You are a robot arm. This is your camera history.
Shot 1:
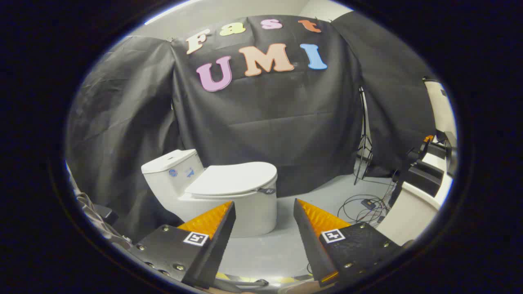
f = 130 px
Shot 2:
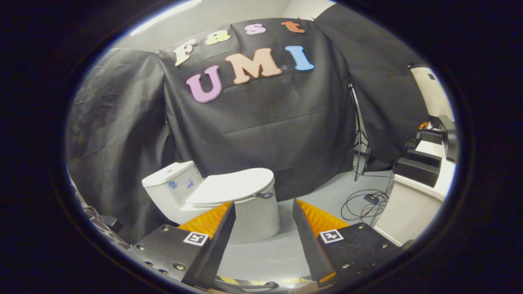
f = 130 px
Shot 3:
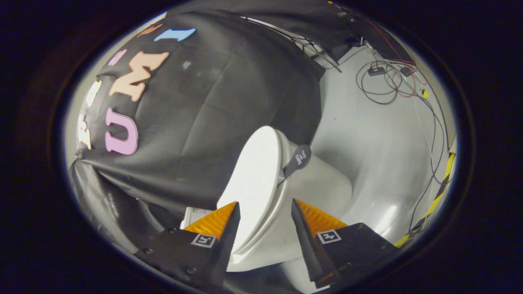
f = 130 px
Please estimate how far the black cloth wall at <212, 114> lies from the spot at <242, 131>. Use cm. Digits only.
18
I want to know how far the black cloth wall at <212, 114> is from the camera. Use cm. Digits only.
59
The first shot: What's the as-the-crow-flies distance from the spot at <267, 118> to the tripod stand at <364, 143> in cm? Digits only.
92
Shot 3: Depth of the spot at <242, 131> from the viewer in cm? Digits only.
67
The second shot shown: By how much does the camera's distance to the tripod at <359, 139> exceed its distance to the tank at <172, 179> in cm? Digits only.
47
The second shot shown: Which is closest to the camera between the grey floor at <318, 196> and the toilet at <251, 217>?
toilet
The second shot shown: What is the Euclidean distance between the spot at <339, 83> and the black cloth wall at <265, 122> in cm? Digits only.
71
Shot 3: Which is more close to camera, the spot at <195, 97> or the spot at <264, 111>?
spot at <195, 97>
